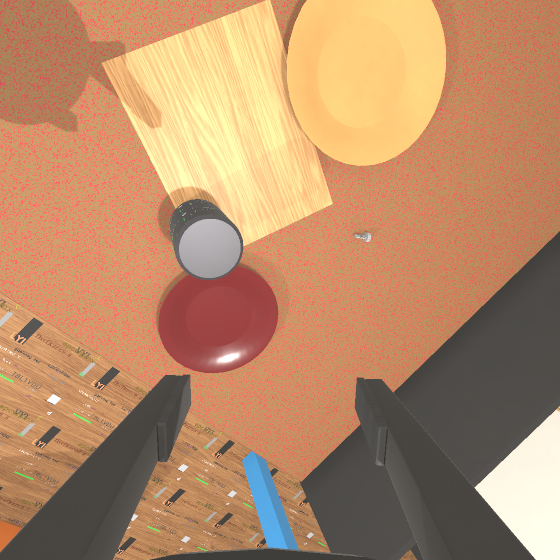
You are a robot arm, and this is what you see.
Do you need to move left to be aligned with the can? Yes.
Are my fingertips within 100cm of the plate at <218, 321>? Yes.
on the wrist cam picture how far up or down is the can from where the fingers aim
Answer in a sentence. In the eye-in-hand camera, the up/down gap between the gripper's aim and the can is 1.9cm up.
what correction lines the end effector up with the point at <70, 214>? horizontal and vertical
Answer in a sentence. The end effector points straight at the point at <70, 214> after shifting 24.5cm left and 4.4cm up.
